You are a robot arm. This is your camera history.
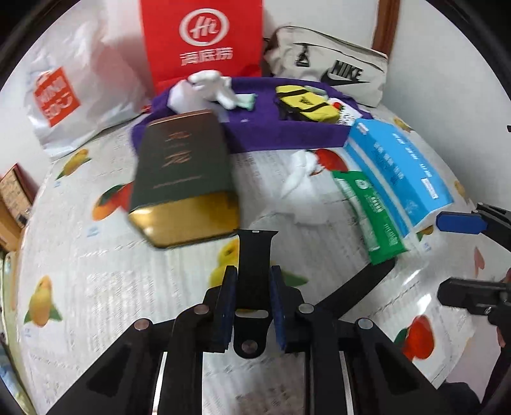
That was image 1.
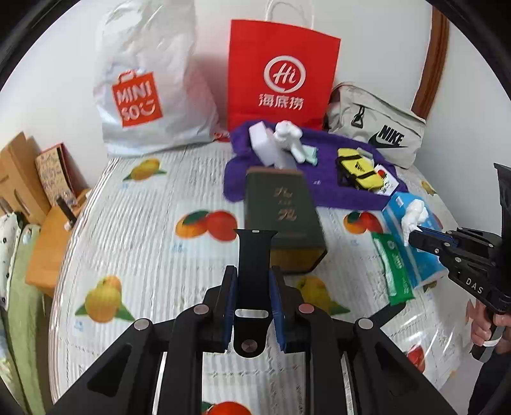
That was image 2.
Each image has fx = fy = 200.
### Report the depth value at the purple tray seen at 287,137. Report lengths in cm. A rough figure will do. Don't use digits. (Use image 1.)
Twenty-three centimetres.

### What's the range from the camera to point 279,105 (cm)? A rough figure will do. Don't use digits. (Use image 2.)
Thirty-seven centimetres.

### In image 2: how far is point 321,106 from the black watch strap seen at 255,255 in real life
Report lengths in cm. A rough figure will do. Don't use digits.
Forty centimetres.

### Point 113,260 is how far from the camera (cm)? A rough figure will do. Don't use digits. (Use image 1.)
Fifteen centimetres.

